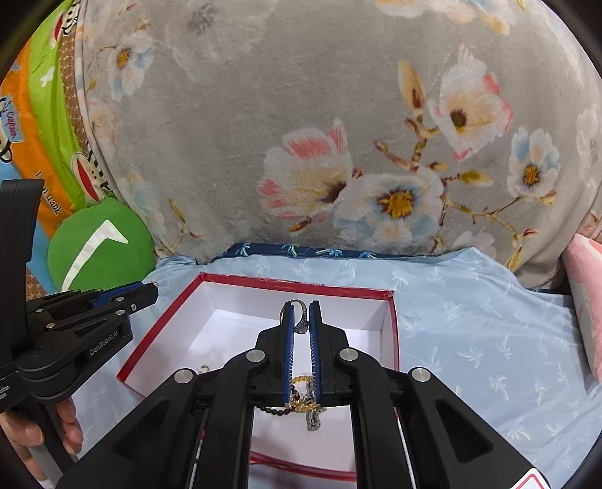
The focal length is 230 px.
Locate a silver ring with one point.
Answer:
[299,318]

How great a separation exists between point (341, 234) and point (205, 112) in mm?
355

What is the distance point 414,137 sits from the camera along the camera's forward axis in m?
0.31

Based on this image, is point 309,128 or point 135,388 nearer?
point 135,388

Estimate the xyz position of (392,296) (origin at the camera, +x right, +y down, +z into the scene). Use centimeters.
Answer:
(12.6, 6.1, 30.7)

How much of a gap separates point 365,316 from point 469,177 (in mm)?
311

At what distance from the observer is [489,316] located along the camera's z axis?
0.32 meters

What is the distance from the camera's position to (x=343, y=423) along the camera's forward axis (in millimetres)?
234

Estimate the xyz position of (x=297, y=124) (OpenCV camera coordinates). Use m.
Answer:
(-0.007, -0.202, 0.328)

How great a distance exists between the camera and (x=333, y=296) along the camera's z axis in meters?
0.34

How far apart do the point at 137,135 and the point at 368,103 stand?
0.47 m

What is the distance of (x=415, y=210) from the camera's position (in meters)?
0.40

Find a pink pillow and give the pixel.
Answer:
(587, 301)

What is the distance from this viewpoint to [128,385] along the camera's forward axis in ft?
0.69

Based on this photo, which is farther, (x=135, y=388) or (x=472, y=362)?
(x=472, y=362)

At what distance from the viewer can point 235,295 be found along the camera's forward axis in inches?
15.53

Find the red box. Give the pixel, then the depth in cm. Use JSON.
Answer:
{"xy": [392, 324], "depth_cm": 27.7}

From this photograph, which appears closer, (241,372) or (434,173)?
(241,372)

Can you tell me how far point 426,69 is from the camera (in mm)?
230

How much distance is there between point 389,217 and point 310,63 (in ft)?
1.01
